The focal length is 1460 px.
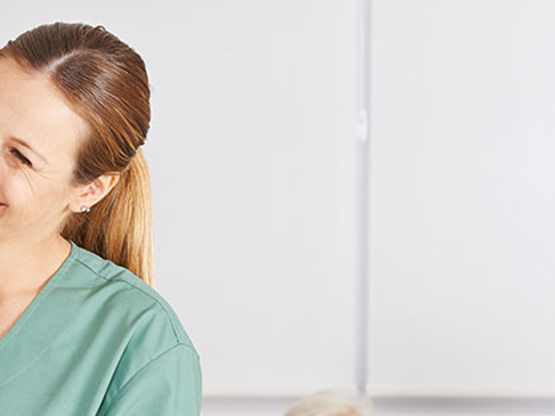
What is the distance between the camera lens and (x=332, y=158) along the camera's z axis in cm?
381

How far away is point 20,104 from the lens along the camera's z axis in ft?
5.35

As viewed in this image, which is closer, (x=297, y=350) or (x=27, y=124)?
(x=27, y=124)

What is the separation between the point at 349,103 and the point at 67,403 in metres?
2.30

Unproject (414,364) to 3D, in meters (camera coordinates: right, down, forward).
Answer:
(0.35, 0.41, 3.85)

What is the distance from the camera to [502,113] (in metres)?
3.88

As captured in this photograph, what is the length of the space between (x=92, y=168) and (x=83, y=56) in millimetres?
131

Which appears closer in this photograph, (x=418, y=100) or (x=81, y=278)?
(x=81, y=278)

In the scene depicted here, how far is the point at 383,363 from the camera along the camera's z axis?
12.6 ft

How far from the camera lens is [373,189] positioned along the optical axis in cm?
383

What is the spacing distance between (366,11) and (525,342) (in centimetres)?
96

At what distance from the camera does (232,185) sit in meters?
3.77

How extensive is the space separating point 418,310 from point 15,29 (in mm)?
1280

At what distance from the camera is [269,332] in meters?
3.79

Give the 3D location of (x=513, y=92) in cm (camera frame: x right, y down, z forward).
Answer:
(60, -30, 388)

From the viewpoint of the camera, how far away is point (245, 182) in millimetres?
3772

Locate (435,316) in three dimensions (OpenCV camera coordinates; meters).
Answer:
(0.41, 0.29, 3.86)

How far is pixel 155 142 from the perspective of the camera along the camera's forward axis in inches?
148

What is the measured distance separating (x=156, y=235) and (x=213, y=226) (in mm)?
151

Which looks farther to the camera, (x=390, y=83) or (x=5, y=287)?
(x=390, y=83)

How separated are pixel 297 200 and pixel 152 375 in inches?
86.6
